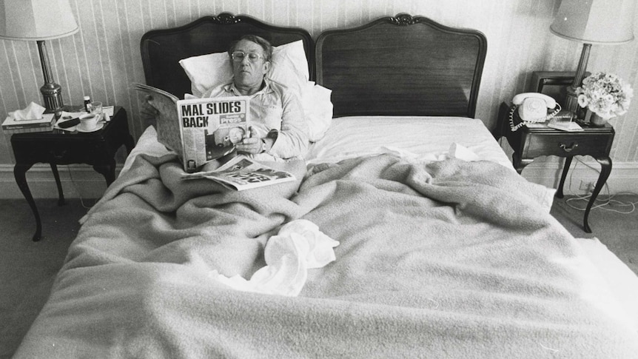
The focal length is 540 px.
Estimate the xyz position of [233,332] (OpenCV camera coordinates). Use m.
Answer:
(-0.19, 0.33, 1.17)

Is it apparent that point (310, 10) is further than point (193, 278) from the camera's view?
Yes

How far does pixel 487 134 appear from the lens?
2516mm

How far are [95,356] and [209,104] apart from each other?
36.7 inches

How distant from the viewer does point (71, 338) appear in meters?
1.21

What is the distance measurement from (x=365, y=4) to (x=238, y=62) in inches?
30.1

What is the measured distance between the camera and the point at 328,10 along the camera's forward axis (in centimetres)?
262

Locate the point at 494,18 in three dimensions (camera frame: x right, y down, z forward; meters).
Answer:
(0.86, -0.79, 2.64)

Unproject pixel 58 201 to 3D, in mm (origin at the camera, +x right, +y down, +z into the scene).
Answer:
(-1416, 121, 2918)

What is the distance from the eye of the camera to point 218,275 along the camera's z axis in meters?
1.39

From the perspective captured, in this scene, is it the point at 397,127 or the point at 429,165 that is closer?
the point at 429,165

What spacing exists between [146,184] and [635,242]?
90.1 inches

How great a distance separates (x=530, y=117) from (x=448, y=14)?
638 millimetres

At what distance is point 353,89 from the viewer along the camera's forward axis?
2.67 metres

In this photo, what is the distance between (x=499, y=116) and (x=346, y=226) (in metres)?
1.48

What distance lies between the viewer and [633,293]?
224cm

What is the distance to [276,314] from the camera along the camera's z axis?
1168mm

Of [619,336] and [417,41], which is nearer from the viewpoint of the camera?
[619,336]

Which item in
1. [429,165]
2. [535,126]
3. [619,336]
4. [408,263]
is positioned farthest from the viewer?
[535,126]

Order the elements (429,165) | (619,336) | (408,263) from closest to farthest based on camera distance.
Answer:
1. (619,336)
2. (408,263)
3. (429,165)

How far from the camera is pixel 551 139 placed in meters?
2.47

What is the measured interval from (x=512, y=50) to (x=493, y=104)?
0.29 meters

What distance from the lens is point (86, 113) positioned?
248cm
